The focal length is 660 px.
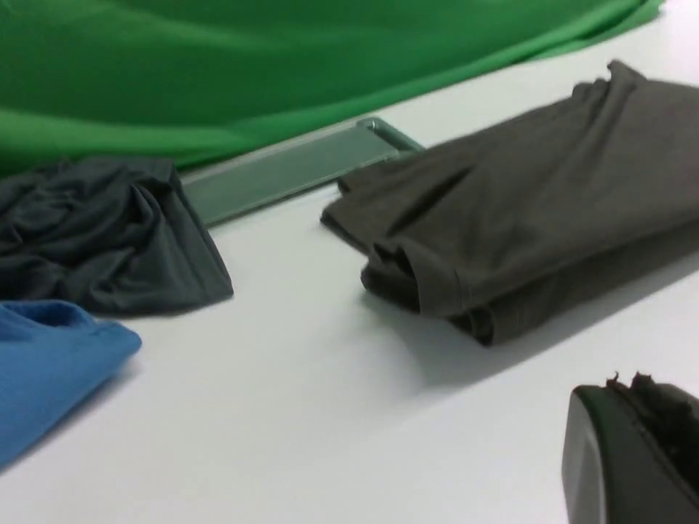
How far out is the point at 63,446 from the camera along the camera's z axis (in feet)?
1.189

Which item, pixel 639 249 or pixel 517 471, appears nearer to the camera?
pixel 517 471

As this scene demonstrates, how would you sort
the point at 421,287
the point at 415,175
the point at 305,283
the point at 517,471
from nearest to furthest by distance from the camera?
the point at 517,471, the point at 421,287, the point at 305,283, the point at 415,175

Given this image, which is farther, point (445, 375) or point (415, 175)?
point (415, 175)

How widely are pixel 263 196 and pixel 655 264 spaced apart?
309mm

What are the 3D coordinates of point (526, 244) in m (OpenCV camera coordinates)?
(0.100, -0.010, 0.368)

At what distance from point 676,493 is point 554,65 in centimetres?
67.8

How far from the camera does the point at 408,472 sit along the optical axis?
31.0cm

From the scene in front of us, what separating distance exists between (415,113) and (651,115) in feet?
0.727

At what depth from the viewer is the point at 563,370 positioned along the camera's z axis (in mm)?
346

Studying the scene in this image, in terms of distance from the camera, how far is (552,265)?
0.352m

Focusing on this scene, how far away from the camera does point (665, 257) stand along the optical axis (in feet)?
1.303

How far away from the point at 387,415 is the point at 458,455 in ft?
0.147

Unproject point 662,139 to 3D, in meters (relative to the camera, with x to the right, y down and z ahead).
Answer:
(0.229, -0.090, 0.476)

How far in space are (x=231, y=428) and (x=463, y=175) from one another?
9.29 inches

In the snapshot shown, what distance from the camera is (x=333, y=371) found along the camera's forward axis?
0.374m

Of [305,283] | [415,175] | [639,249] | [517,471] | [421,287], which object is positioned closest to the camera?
[517,471]

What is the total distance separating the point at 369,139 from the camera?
61.3 cm

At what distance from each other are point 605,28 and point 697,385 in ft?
1.789

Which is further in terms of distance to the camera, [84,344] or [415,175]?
[415,175]

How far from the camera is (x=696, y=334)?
0.350m

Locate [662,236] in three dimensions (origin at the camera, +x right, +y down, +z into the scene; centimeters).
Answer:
(18.7, -1.5, 38.9)

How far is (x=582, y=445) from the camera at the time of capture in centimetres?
10.4
